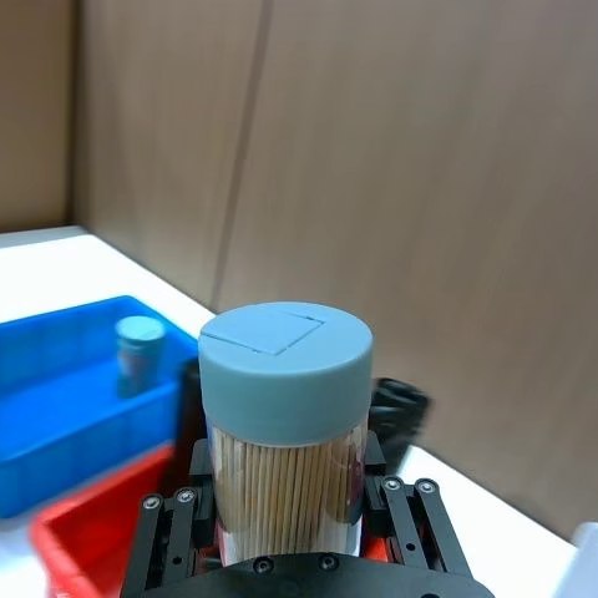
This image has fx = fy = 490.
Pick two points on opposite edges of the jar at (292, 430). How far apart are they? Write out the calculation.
Real span ≈ 4.1 cm
Opposite edges: (209, 437), (366, 424)
Span in pixels = √((366 - 209)² + (437 - 424)²) = 158 px
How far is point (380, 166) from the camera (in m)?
0.53
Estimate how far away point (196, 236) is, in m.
0.73
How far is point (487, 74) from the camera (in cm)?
44.2
